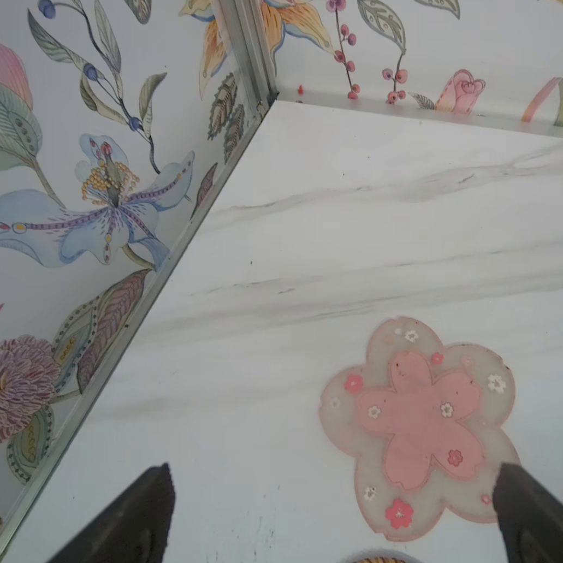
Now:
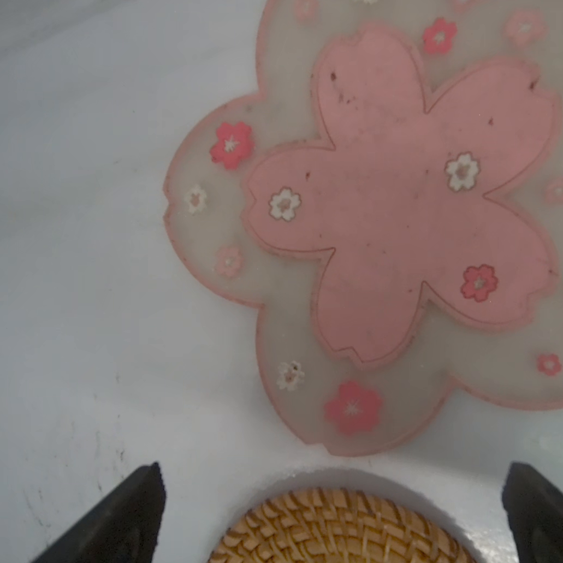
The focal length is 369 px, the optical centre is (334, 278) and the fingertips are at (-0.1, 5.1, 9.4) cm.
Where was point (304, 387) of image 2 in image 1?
[376, 499]
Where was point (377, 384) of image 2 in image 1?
[411, 501]
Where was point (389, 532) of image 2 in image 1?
out of view
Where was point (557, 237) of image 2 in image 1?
[484, 442]
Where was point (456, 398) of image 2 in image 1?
[446, 512]
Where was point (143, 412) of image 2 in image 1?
[290, 508]
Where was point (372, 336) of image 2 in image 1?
[409, 477]
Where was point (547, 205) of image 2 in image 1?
[480, 428]
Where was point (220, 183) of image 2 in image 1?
[347, 398]
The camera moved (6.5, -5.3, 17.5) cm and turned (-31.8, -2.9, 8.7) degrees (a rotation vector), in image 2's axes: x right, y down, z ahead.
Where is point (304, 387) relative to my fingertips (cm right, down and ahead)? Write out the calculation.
In image 1: (376, 499)
Lens distortion: small, but non-square pixels can throw off triangulation
Depth by eye ≈ 12.5 cm
Right of the camera ≈ -1.0 cm
Down from the camera ≈ 3.4 cm
From the fingertips = (right, down, depth) − fingertips = (-1.0, 3.4, 12.5) − (-0.1, 5.1, 9.4) = (-0.9, -1.7, 3.1) cm
Is that point where the fingertips would close? no
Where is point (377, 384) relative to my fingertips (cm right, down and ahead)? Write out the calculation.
In image 1: (411, 501)
Lens distortion: small, but non-square pixels can throw off triangulation
Depth by eye ≈ 12.1 cm
Right of the camera ≈ 1.4 cm
Down from the camera ≈ 3.2 cm
From the fingertips = (right, down, depth) − fingertips = (1.4, 3.2, 12.1) − (-0.1, 5.1, 9.4) = (1.5, -1.9, 2.7) cm
Is that point where the fingertips would close? no
